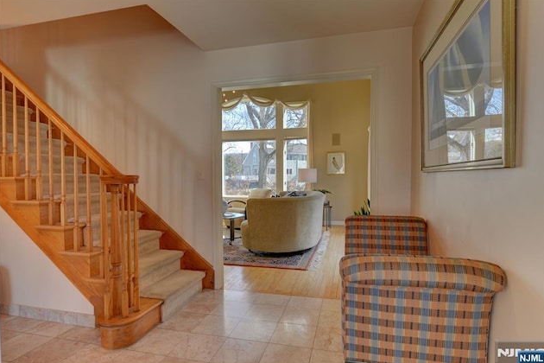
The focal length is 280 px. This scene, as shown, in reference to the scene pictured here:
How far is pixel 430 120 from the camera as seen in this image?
71.2 inches

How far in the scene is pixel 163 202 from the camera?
10.3ft

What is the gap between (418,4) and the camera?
2.10 metres

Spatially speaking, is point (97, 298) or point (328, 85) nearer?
point (97, 298)

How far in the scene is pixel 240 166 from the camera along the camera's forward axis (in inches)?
285

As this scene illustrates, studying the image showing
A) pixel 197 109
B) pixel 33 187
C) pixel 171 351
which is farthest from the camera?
pixel 197 109

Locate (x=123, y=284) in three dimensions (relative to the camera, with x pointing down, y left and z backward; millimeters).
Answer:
(747, 1072, -2059)

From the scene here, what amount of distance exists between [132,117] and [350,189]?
15.5 ft

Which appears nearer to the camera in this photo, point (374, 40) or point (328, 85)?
point (374, 40)

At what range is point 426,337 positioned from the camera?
1111mm

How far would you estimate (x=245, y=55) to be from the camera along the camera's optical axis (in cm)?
283

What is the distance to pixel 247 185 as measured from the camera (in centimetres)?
720

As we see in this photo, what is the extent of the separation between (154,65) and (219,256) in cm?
219

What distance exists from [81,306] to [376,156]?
2.75 metres

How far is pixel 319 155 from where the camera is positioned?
6.61 meters

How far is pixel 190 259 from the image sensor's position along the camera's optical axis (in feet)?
9.90

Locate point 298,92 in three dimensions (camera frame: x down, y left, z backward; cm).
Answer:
(-208, -62, -665)

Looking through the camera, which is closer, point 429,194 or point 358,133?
point 429,194

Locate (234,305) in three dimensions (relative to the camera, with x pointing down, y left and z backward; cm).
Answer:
(113, 34, -259)

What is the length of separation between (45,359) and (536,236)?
2.63 meters

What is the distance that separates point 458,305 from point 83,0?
2991 millimetres

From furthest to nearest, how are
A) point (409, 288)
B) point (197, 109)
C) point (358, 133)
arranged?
point (358, 133), point (197, 109), point (409, 288)

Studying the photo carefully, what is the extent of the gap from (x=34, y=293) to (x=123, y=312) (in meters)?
0.95
